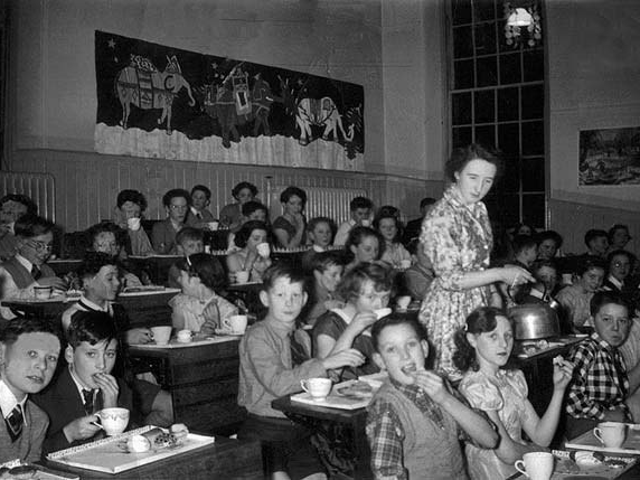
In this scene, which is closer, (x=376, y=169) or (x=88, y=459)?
(x=88, y=459)

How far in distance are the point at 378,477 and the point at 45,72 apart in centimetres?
687

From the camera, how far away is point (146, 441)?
91.7 inches

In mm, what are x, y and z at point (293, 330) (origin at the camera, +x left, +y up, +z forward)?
(133, -460, 3992)

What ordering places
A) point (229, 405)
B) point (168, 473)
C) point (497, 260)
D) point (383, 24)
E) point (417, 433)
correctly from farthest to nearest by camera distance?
point (383, 24)
point (497, 260)
point (229, 405)
point (417, 433)
point (168, 473)

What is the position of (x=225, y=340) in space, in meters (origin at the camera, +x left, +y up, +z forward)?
(0.52, -0.56, 4.37)

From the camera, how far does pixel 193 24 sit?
31.4 ft

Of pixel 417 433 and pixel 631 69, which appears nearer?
pixel 417 433

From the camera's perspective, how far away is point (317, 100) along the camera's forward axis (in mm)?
11430

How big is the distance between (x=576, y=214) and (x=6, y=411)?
396 inches

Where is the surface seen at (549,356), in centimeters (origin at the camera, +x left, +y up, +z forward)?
(-125, -63, 426)

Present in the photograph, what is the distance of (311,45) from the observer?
1126cm

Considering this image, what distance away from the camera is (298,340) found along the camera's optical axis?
4.12 m

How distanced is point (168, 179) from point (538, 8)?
6.17 meters

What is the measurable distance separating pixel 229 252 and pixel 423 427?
4.84 metres

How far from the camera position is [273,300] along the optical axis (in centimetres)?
352

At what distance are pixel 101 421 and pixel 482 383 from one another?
55.1 inches

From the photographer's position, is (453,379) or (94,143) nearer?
(453,379)

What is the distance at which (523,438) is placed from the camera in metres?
3.33

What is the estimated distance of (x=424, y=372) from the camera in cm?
247

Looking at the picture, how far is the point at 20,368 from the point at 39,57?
20.6 ft

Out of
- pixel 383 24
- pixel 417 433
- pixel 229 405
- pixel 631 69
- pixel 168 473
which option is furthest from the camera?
pixel 383 24

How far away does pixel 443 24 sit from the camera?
41.3 feet
